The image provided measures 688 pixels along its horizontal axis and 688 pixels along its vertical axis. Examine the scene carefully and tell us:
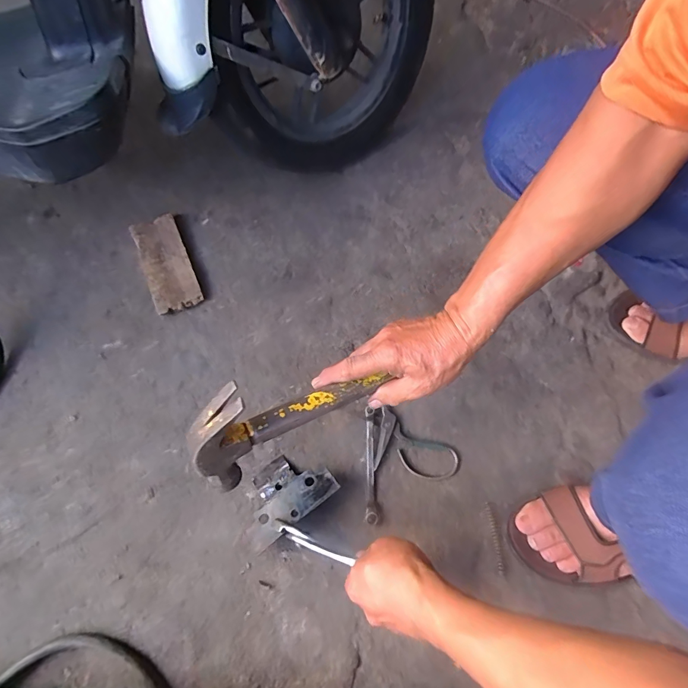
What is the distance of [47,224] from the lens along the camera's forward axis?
0.66 meters

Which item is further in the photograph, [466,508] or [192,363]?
[192,363]

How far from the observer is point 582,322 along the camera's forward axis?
0.57 metres

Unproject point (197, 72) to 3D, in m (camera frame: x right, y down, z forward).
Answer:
(-0.164, -0.304, 0.457)

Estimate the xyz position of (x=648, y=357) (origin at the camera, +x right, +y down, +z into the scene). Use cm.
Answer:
(40.3, 1.8, 53.9)

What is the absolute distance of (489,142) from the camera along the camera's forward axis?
1.350 ft

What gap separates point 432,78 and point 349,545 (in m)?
0.78

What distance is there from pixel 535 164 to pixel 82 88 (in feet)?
1.50

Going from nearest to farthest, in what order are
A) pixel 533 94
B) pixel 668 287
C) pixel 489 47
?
pixel 533 94 → pixel 668 287 → pixel 489 47

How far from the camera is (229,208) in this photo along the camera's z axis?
2.148 ft

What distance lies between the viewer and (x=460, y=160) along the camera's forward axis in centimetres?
67.9

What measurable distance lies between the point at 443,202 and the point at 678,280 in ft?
1.10

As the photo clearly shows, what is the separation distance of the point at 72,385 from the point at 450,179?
64.4cm

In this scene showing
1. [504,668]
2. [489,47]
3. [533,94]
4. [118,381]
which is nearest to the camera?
[504,668]

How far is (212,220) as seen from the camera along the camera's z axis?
0.66 metres

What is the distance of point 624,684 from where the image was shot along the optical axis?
0.626 feet

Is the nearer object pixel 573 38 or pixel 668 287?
pixel 668 287

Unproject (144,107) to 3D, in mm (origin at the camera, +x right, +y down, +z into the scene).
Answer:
(-318, -376, 648)

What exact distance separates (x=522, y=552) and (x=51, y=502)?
56.5 cm

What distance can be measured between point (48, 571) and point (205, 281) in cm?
41.0

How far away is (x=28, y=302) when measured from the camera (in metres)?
0.61

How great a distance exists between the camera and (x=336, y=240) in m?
0.64

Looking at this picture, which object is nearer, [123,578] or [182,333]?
[123,578]
